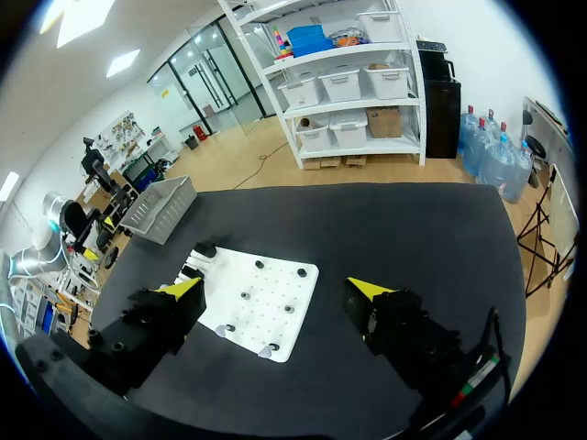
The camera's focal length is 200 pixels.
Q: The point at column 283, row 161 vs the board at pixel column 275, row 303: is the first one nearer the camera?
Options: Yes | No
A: No
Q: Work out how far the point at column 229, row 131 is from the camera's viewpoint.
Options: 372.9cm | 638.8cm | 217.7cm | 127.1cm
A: 372.9cm
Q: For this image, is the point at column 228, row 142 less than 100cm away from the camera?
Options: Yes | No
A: No
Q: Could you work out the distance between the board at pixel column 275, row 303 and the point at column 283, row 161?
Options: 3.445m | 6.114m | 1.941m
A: 1.941m
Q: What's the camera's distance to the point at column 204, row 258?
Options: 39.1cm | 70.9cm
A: 39.1cm
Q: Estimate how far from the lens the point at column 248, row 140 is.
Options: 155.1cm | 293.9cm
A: 293.9cm
